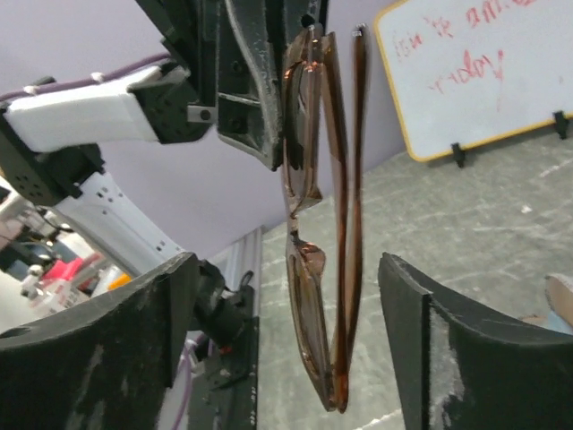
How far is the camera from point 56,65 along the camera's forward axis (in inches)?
29.25

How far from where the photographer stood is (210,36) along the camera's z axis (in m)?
0.216

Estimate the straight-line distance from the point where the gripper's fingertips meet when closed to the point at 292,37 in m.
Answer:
0.111

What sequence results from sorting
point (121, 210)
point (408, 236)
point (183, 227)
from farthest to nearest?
1. point (183, 227)
2. point (408, 236)
3. point (121, 210)

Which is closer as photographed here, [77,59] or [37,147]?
[37,147]

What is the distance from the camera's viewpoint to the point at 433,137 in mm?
663

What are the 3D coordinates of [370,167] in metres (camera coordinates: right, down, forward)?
(0.180, -0.102, 0.824)

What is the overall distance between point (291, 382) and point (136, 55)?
0.632 m

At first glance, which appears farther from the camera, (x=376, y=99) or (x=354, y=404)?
(x=376, y=99)

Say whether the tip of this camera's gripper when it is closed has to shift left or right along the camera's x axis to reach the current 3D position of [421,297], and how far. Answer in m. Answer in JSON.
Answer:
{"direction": "right", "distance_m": 0.033}

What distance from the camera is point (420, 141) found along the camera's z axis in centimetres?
67.9

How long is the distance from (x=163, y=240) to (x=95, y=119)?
224 mm

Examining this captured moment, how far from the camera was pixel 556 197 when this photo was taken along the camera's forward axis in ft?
1.578

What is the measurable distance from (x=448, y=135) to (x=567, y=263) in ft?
1.002

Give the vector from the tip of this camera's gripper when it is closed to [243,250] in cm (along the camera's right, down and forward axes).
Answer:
(-9.7, 6.1, 72.7)

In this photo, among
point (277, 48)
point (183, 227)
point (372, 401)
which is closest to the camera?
point (277, 48)

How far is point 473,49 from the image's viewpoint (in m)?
0.603

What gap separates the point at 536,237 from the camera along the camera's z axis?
1.498ft

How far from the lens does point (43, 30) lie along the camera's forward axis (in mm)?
712

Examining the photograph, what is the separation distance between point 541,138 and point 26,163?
0.695 meters

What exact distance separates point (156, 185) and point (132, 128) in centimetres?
50.3

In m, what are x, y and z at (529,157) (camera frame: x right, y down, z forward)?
(0.365, -0.087, 0.563)

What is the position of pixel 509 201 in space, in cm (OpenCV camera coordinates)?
(31.0, -1.9, 52.3)

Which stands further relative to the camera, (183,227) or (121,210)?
(183,227)

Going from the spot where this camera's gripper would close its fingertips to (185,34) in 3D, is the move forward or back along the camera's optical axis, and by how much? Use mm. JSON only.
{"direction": "forward", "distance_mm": 144}

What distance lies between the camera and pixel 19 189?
47.2cm

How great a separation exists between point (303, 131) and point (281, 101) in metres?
0.021
